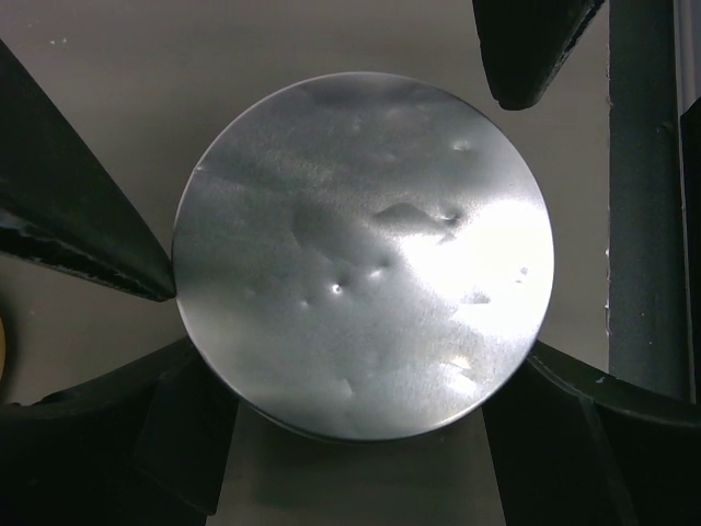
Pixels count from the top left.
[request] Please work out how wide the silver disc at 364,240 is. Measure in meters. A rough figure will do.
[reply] about 0.08m
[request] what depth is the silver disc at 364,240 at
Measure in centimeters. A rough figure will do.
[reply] about 9cm
